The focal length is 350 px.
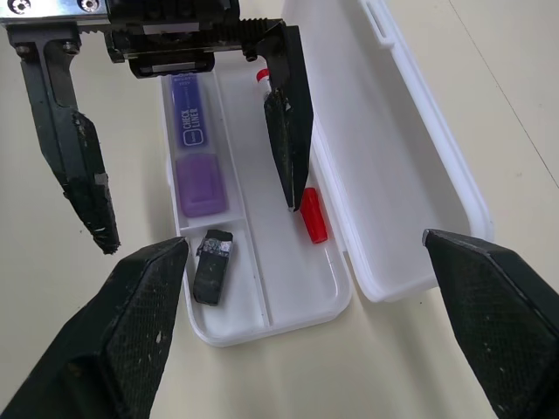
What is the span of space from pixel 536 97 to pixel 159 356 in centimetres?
35.1

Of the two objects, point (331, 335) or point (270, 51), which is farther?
point (331, 335)

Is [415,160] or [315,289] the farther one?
[315,289]

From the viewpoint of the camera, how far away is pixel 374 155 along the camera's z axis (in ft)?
0.556

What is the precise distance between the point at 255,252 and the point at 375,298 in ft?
0.237

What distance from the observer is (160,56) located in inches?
6.07

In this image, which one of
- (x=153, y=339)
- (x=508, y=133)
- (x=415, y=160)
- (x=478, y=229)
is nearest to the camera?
(x=153, y=339)

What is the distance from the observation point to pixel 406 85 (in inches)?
5.15

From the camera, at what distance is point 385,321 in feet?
0.655

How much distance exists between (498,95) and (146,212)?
0.292 meters

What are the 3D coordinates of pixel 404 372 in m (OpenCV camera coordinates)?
(0.073, 0.090, 0.190)

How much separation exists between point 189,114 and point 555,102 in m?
0.303

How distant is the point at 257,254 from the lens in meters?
0.206

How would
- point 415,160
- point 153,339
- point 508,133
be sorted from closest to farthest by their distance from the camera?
1. point 153,339
2. point 415,160
3. point 508,133

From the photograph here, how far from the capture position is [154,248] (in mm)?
87

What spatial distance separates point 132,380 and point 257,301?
135mm

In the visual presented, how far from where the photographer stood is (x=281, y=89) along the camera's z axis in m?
0.148

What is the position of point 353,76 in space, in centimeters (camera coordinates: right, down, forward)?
(4.1, -6.9, 17.6)

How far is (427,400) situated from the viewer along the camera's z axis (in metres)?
0.186

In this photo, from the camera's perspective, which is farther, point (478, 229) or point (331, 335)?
point (331, 335)

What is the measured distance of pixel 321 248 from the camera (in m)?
0.209

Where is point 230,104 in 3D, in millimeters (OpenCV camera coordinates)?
(-32, -77, 246)

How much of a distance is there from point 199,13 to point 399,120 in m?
0.091
